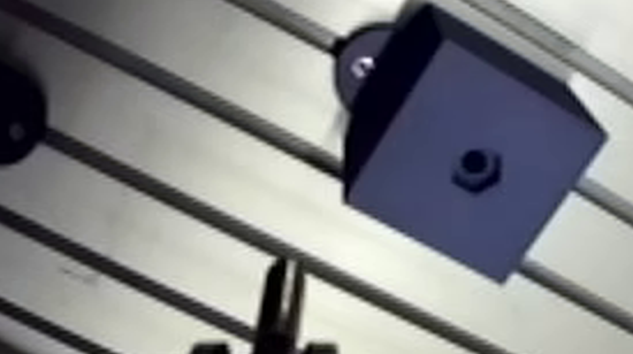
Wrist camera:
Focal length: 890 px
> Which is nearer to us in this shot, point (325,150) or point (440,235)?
The closer one is point (440,235).
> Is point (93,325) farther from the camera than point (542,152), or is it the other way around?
Point (93,325) is further.
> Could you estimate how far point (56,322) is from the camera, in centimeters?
Somewhere near 44.2 cm.
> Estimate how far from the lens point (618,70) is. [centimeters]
Point (618,70) sits about 38.2 cm away.
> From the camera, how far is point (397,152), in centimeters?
About 32.7 cm from the camera.
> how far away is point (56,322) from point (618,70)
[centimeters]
Estimated: 30.4 cm.
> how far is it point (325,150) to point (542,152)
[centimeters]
About 11.7 cm apart.
